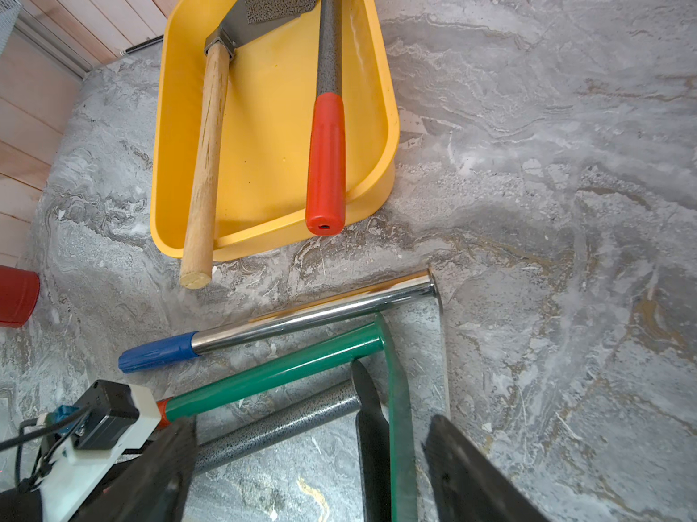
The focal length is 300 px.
**Question:** Suppose the blue grip at 164,352 is slid to the left in the camera's view while the gripper stays still. Relative to the gripper, is the blue grip at 164,352 moving away from it or toward it?
A: away from it B: toward it
**Answer:** A

**Question:** Does a tool sliding straight from the blue grip at 164,352 to the speckled grey shaft at 333,56 move toward the image's right edge?
A: yes B: no
**Answer:** A

**Question:** If a level laser beam moves downward across the image from its top, which of the blue grip at 164,352 or the speckled grey shaft at 333,56 does it cross first?
A: the speckled grey shaft B: the blue grip
**Answer:** A

**Question:** In a top-to-bottom list of what's in the photo, would the blue grip at 164,352 be placed ahead of the speckled grey shaft at 333,56?
A: no B: yes
**Answer:** A

